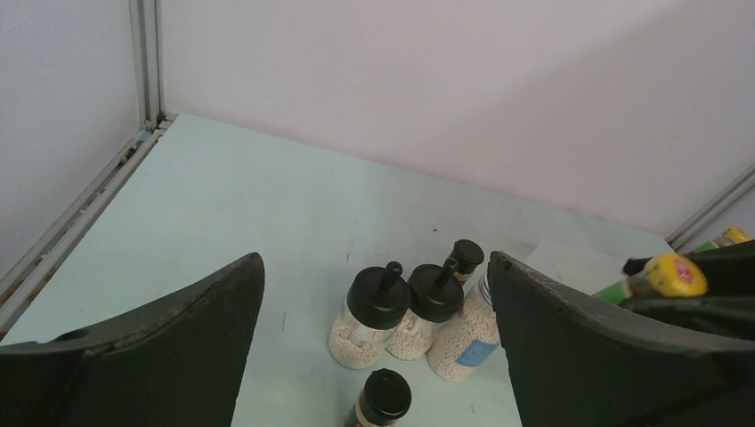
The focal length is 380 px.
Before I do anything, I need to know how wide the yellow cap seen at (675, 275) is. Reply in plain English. The estimated width of the yellow cap seen at (675, 275) is 3.5 cm.
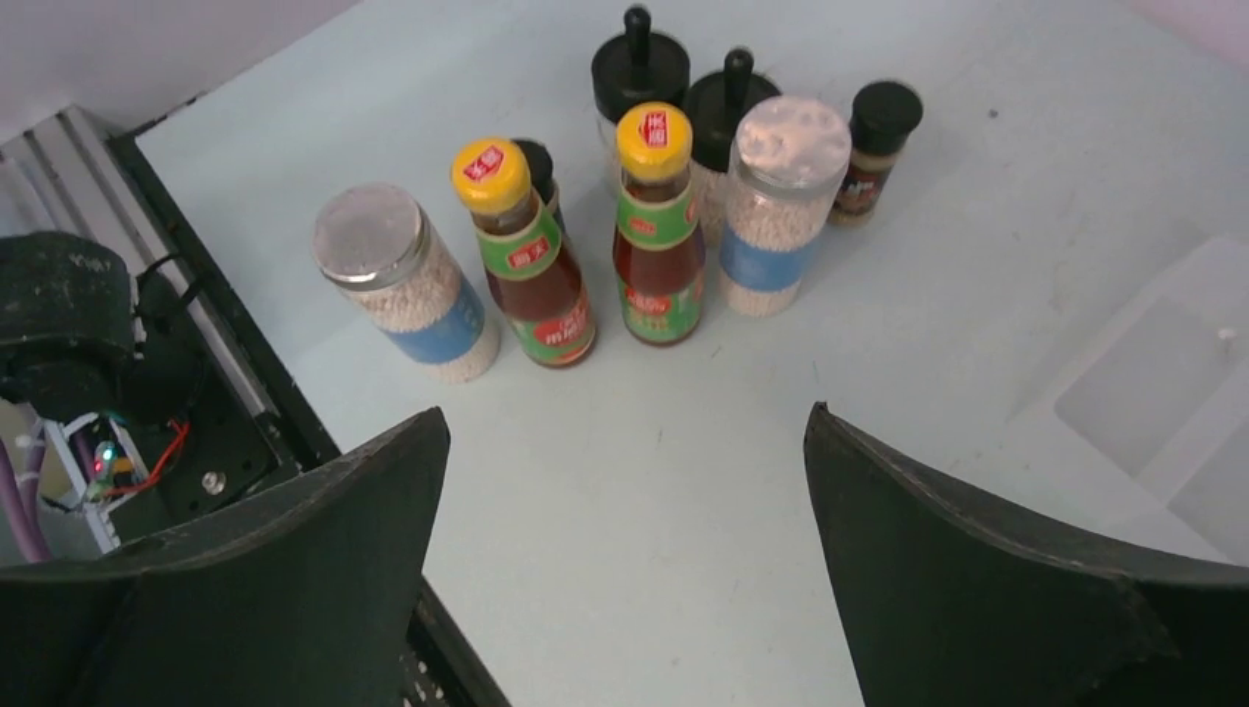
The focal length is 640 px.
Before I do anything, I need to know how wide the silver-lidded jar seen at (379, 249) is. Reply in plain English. The estimated width of the silver-lidded jar seen at (379, 249) is 5.4 cm.
